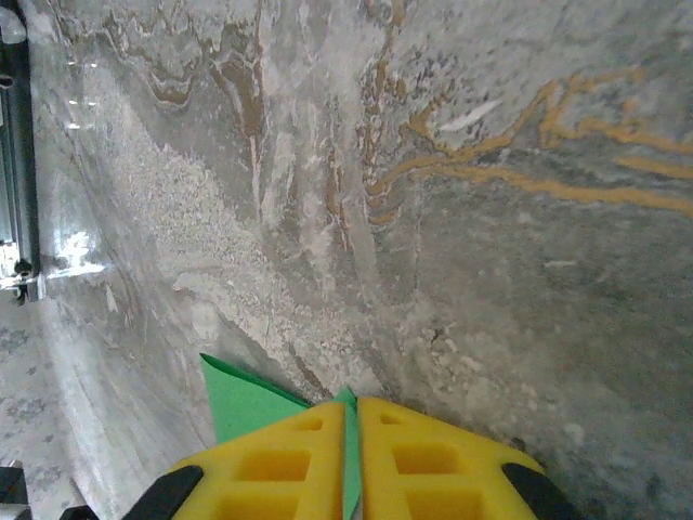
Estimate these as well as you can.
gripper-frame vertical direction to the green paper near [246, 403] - down
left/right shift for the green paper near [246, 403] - left: 3.3 centimeters
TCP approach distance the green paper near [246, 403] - 3.1 centimeters
